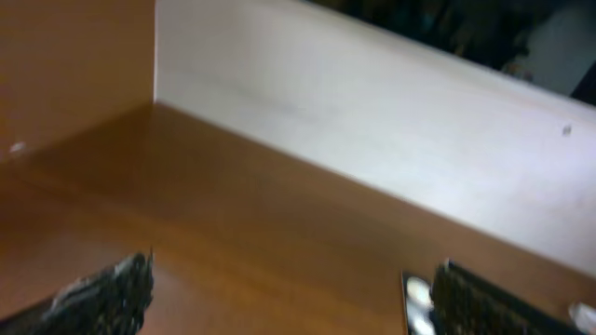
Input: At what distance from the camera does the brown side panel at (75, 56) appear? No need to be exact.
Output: Seen from the camera, the brown side panel at (75, 56) lies at a depth of 24in.
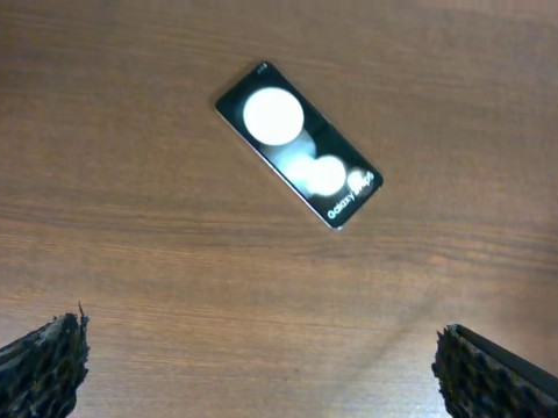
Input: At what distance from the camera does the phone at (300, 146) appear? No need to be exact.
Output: Seen from the camera, the phone at (300, 146) lies at a depth of 14in.
